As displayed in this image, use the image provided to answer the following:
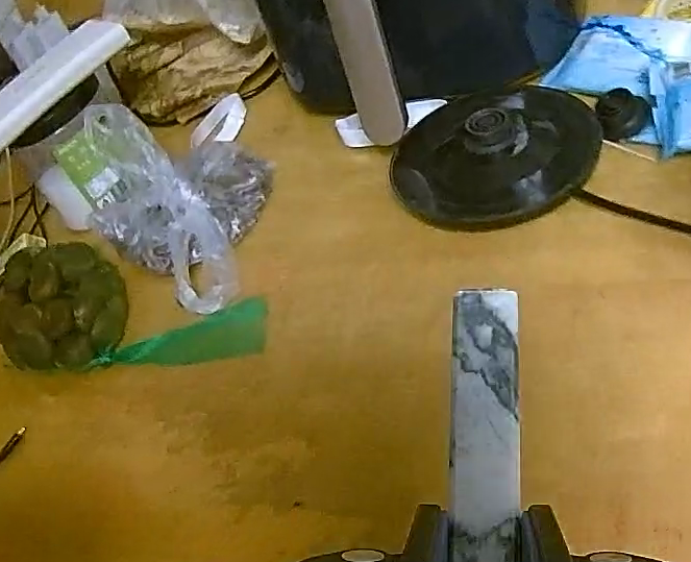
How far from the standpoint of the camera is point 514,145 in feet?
1.150

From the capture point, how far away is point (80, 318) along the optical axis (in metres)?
0.375

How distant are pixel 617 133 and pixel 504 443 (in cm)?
27.8

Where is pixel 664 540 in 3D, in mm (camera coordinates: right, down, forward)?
(119, 100, 214)

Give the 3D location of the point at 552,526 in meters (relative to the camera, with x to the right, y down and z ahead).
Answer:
(0.037, 0.045, 0.110)

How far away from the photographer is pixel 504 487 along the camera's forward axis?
0.404 feet

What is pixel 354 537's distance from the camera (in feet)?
0.862

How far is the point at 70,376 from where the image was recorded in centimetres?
39.9

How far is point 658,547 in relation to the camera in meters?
0.213

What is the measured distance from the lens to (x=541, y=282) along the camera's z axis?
31.3cm

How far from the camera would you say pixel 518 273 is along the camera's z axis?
32.0 cm

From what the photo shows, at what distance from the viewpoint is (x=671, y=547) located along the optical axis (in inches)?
8.32

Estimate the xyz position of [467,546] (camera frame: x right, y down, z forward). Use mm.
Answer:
(22, 52, 119)
